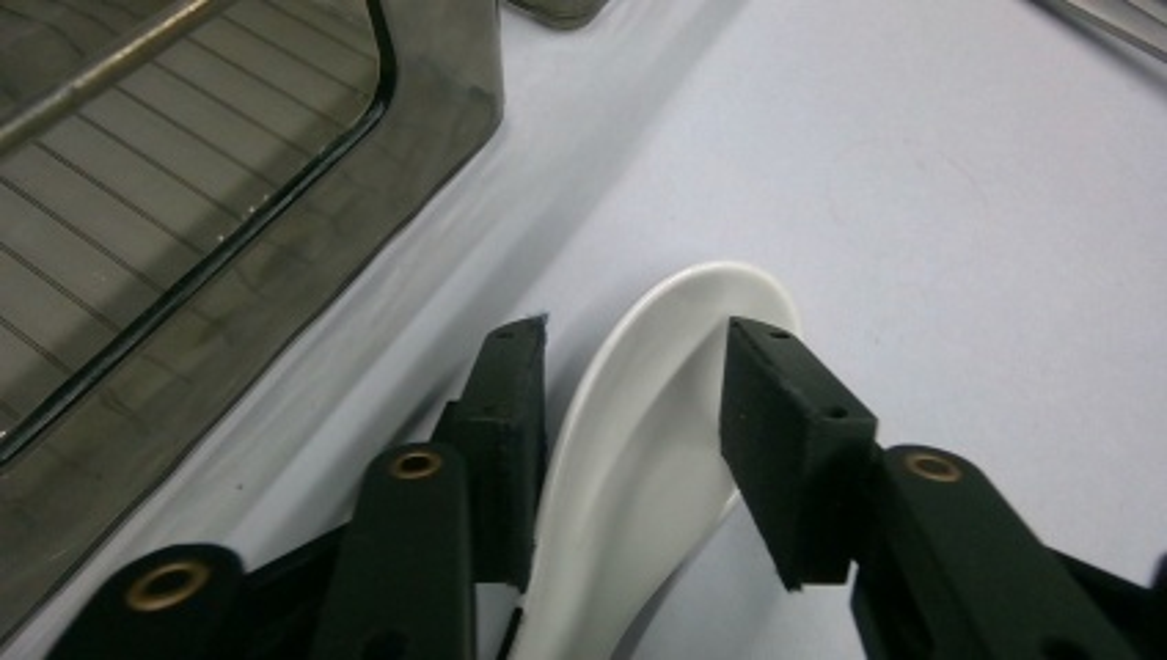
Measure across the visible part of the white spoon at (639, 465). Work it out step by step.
Real span ≈ 3.0 cm
Edges: (559, 435), (734, 501)
Apparent span = √((734 - 559)² + (501 - 435)²) = 187 px
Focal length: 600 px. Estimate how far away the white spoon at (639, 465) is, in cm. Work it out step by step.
Depth = focal length × real span / apparent span = 600 × 3.0 / 187 = 9.6 cm
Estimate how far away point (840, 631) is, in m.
0.10
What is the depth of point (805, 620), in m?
0.10
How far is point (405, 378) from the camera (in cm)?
11.7
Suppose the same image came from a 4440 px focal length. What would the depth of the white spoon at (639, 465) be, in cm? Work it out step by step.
Depth = focal length × real span / apparent span = 4440 × 3.0 / 187 = 71.2 cm
